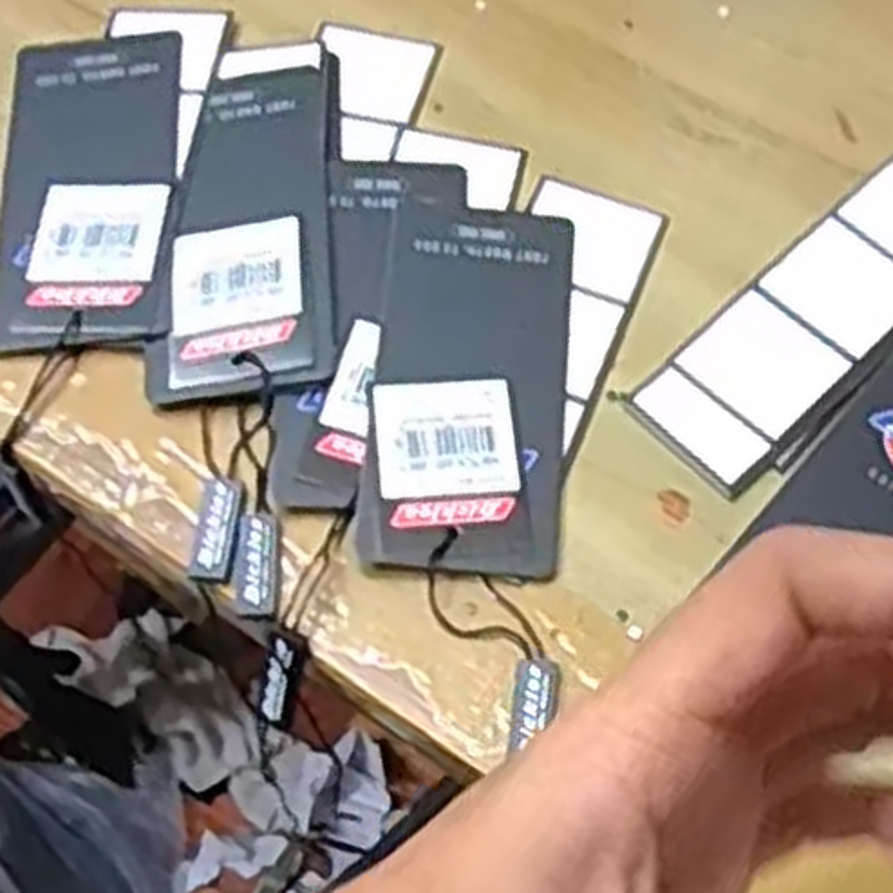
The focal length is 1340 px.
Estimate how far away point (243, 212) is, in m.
0.362
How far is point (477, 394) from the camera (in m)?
0.346
